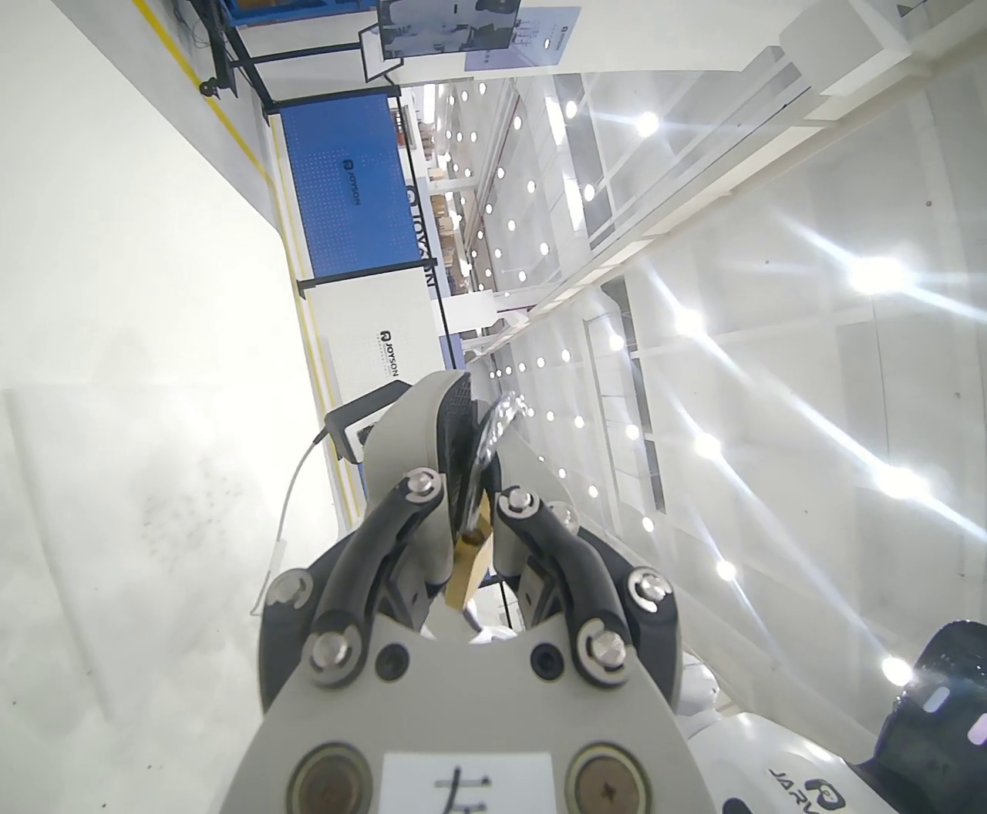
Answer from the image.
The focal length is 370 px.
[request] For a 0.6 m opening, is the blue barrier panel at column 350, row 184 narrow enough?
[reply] no
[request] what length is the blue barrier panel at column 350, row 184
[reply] about 1.486 m
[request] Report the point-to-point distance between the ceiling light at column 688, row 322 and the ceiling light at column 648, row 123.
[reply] about 2.244 m
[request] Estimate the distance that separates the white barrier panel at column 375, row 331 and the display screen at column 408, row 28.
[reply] about 2.032 m
